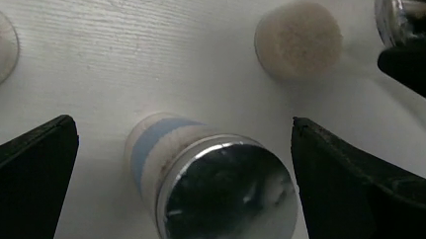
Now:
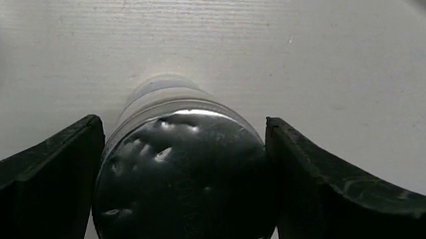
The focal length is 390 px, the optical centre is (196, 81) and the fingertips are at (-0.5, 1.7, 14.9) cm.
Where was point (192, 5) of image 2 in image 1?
[193, 55]
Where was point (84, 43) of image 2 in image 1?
[97, 78]
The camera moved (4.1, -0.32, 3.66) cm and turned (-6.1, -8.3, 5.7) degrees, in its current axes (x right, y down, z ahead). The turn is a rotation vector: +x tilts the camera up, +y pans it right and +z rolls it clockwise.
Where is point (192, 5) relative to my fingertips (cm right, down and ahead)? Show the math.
In image 1: (193, 55)
Lens distortion: small
Without the rotation = (193, 55) rotated by (6.1, 8.3, -5.7) degrees = (245, 10)
Shift in x = 245 - 192 = 53 px
Pixels from centre = 245 - 196 = 49 px
Depth = (focal length * move right - pixels from centre * move ahead) / shift = (390 * 4.1 - 49 * 3.66) / 53 = (1599 - 179.34) / 53 = 1419.66 / 53 = 26.8 cm
Right of the camera = (x - centre x) * depth / focal length = (192 - 196) * 26.8 / 390 = -0.3 cm
Down from the camera = (y - centre y) * depth / focal length = (5 - 81) * 26.8 / 390 = -5.2 cm
From the fingertips = (right, down, depth) - fingertips = (-0.3, -5.2, 26.8) - (-0.5, 1.7, 14.9) = (0.2, -6.9, 11.9) cm
Is that point where the fingertips would close? no
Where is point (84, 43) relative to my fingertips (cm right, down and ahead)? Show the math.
In image 1: (97, 78)
Lens distortion: small
Without the rotation = (97, 78) rotated by (6.1, 8.3, -5.7) degrees = (153, 44)
Shift in x = 153 - 84 = 69 px
Pixels from centre = 153 - 196 = -43 px
Depth = (focal length * move right - pixels from centre * move ahead) / shift = (390 * 4.1 - (-43) * 3.66) / 69 = (1599 - (-157.38)) / 69 = 1756.38 / 69 = 25.5 cm
Right of the camera = (x - centre x) * depth / focal length = (84 - 196) * 25.5 / 390 = -7.3 cm
Down from the camera = (y - centre y) * depth / focal length = (43 - 81) * 25.5 / 390 = -2.5 cm
From the fingertips = (right, down, depth) - fingertips = (-7.3, -2.5, 25.5) - (-0.5, 1.7, 14.9) = (-6.8, -4.2, 10.6) cm
Is that point where the fingertips would close? no
